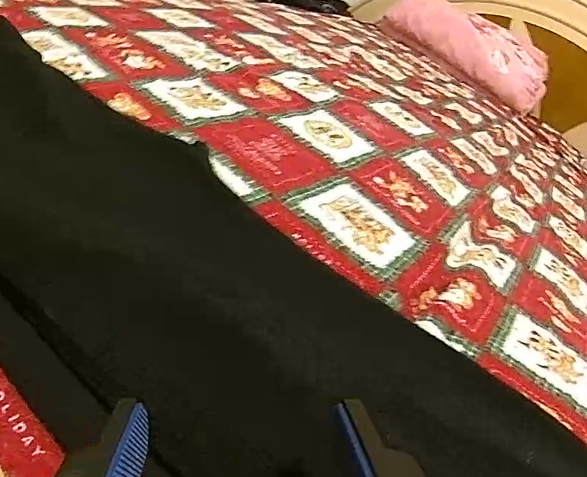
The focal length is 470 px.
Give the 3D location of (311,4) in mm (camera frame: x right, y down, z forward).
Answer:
(94, -941, 1720)

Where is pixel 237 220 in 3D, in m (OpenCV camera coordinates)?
(-0.028, -0.009, 0.237)

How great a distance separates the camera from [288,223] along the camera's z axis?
0.30 metres

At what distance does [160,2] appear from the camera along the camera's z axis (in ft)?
2.23

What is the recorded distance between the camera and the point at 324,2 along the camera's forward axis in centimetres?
183.8

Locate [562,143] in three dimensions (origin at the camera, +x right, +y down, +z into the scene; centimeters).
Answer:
(96.1, -35.4, 144.3)

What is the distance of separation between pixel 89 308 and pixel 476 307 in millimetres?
246

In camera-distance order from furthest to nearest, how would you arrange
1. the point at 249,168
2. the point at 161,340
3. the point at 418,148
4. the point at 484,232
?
the point at 418,148
the point at 484,232
the point at 249,168
the point at 161,340

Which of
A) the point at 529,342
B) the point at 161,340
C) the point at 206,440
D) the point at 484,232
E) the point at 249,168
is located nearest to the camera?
the point at 206,440

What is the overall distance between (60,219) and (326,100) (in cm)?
39.2

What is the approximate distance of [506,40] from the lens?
1.42 meters

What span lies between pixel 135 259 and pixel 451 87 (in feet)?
3.88

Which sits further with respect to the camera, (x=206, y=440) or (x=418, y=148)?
(x=418, y=148)

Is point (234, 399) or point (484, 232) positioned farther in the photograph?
point (484, 232)

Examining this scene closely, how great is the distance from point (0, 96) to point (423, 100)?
0.76 m

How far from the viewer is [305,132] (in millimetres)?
429

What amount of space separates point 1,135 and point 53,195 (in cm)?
7.4

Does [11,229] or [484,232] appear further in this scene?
[484,232]

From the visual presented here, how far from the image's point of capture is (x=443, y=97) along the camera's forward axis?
0.93 metres

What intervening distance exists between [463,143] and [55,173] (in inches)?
22.91

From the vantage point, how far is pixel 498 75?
133.1 cm

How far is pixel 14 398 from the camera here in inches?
5.41

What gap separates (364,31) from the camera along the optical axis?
131.6 cm
